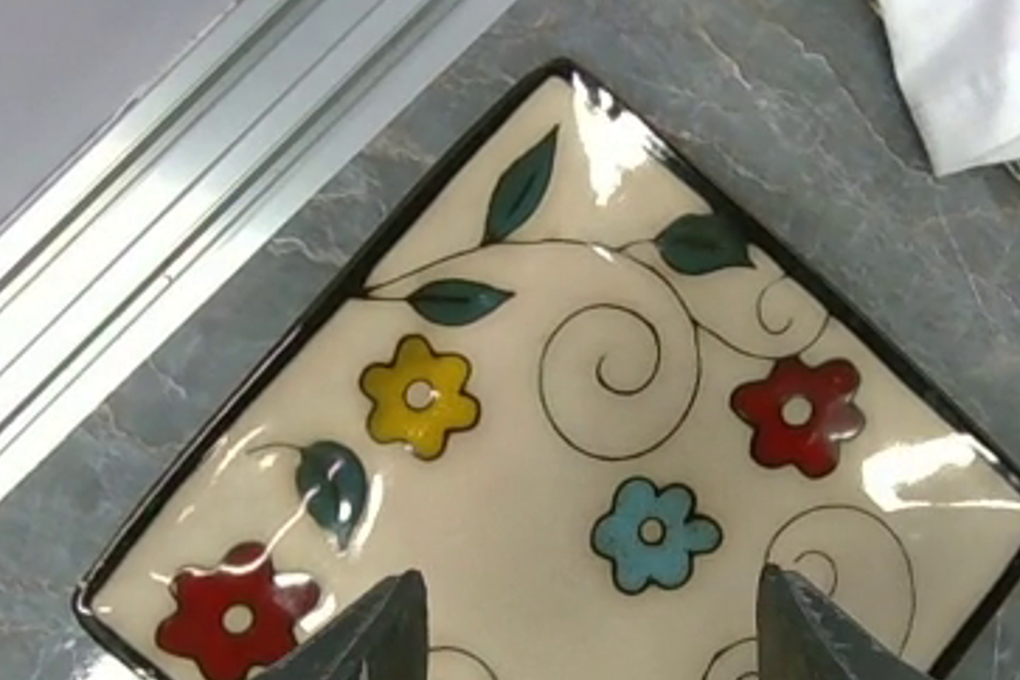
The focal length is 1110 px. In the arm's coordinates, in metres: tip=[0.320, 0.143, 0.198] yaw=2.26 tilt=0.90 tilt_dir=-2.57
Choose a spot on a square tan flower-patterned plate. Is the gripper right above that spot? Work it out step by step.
Square tan flower-patterned plate: at (577, 400)
Going straight down, the gripper lands at: (508, 531)
Gap right in the image ≈ 0.020 m
Gap up in the image ≈ 0.039 m
Image right, in the arm's axes = (cos(yaw), sin(yaw)) = (cos(2.26), sin(2.26)) = (-0.636, 0.772)
Image up, in the arm's axes = (-sin(yaw), cos(yaw)) = (-0.772, -0.636)
Move = gap right × image right + gap up × image up = 0.020 × (-0.636, 0.772) + 0.039 × (-0.772, -0.636) = (-0.043, -0.009) m
New position = tip + move = (0.320, 0.143) + (-0.043, -0.009) = (0.277, 0.134) m
Length of the move = √((-0.043)² + (-0.009)²) = 0.044 m
Lined up (within 0.02 m)? 0.044 ≥ 0.02, so no
